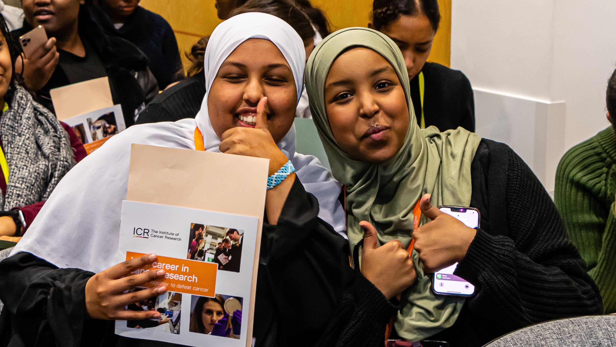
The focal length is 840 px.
### What's the camera depth reading for the smartphone with purple screen at <446, 274>? In metres, please. Number only.
1.32

### For the point at <484, 150> and the point at <24, 216>, whose distance to the camera is larger?
point at <24, 216>

### Tell me how far into the scene the point at <17, 263> sits, measured from the camera. In metres, please. Number only.
1.29

### If you stretched a string from the point at <24, 216> straight to the smartphone with purple screen at <446, 274>, how long would it be? In metres, please. Number only.
0.95

### Along the viewing direction, how far away is the point at <358, 76>? In metres, please. Number only.
1.36

### I need the actual distance from the point at <17, 263> to the point at <484, 150>, not the on-screen one. In metres, please. Number only.
0.78

